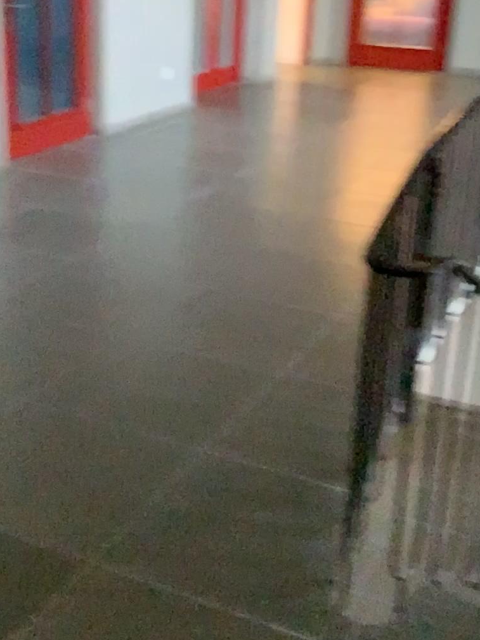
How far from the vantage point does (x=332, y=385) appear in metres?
3.69

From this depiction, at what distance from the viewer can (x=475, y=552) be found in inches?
115

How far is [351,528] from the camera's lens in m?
2.80

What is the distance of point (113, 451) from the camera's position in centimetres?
320

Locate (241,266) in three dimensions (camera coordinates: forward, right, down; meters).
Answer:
(4.84, 0.01, -0.25)

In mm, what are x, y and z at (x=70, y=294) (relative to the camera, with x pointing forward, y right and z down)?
(4396, -736, -109)

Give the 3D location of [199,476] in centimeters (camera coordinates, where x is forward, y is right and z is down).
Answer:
(309, -12, 47)

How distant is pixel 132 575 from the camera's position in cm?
262

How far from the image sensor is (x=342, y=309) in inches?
174

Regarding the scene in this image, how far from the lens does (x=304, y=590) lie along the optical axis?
2.61 metres

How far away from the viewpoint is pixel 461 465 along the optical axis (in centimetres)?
315

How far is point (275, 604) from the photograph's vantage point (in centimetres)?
255
